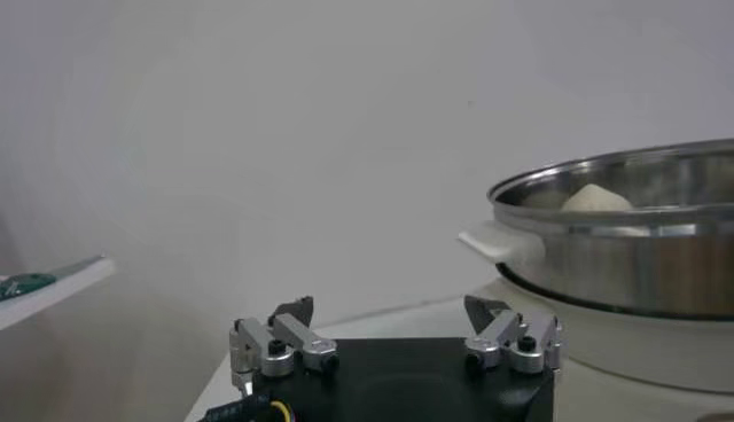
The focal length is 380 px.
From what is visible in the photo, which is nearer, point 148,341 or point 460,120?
point 460,120

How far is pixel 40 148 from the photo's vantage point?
1.975 ft

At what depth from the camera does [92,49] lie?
575 millimetres

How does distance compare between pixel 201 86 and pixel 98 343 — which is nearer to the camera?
pixel 201 86

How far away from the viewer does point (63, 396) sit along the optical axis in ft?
2.256

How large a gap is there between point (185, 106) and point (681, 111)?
31.88 inches

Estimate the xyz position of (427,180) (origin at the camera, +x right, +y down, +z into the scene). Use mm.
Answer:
(94, -56, 627)

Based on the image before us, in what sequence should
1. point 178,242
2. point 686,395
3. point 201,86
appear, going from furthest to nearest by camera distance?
1. point 178,242
2. point 201,86
3. point 686,395

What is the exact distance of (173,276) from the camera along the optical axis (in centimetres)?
65.3

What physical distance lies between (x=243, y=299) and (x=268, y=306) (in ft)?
0.150

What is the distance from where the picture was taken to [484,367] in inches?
6.25

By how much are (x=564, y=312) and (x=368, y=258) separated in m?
0.393

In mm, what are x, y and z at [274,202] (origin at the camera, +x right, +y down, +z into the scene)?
(-160, -20, 630)

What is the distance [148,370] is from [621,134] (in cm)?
92.8

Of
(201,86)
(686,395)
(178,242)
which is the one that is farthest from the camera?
(178,242)

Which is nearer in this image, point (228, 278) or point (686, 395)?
point (686, 395)

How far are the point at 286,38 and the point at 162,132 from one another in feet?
0.818

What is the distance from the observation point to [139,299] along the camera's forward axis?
2.164 feet

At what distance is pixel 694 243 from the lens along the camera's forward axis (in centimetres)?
22.5

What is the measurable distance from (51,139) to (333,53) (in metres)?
0.475

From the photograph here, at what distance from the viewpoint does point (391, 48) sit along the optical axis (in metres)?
0.584

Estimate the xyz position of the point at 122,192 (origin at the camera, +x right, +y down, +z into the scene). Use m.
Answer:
(-0.413, -0.037, 0.621)

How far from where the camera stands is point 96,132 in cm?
60.0
